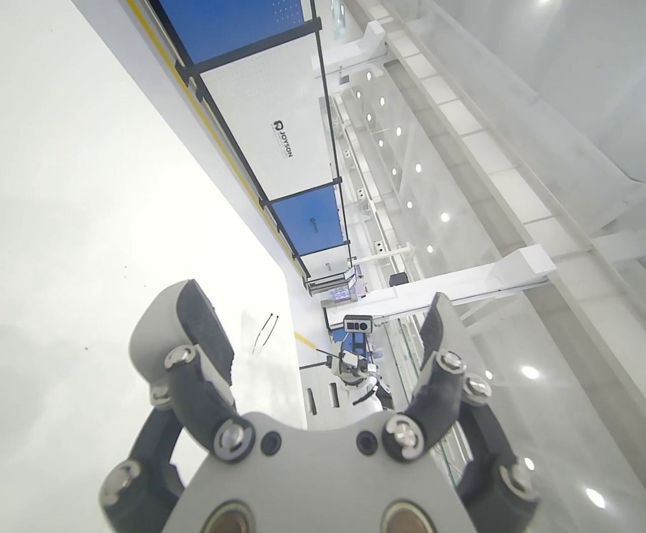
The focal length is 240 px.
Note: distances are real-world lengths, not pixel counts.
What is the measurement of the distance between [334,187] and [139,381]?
9.739 feet

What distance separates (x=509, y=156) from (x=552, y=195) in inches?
32.11

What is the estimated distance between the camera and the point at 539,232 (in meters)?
2.686

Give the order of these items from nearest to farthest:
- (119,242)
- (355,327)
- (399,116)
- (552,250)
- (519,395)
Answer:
(119,242) < (355,327) < (552,250) < (519,395) < (399,116)

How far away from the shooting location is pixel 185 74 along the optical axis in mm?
1681

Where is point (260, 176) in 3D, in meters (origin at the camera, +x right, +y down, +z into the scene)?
(-0.625, -1.149, 2.527)

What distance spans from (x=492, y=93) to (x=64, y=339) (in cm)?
479.5

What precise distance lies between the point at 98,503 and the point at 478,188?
14.881 feet

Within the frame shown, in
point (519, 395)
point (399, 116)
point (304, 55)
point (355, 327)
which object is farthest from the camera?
point (399, 116)

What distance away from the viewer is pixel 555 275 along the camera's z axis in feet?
8.210

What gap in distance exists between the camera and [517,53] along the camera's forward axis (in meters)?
2.648

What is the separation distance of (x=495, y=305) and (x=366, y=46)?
5.407 metres

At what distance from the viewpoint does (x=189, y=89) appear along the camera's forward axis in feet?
5.782

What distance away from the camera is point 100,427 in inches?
7.39

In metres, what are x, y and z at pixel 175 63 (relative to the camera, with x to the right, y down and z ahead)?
(-1.040, -1.599, 1.630)

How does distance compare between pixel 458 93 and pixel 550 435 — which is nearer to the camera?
pixel 550 435

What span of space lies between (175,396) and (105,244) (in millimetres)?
256

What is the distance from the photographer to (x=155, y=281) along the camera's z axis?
290mm

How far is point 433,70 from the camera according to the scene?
3876mm

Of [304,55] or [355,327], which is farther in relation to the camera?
[304,55]

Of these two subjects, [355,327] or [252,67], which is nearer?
[355,327]

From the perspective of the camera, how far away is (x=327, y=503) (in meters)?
0.047

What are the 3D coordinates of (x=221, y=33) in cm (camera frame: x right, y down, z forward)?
(-66.3, -170.8, 152.6)
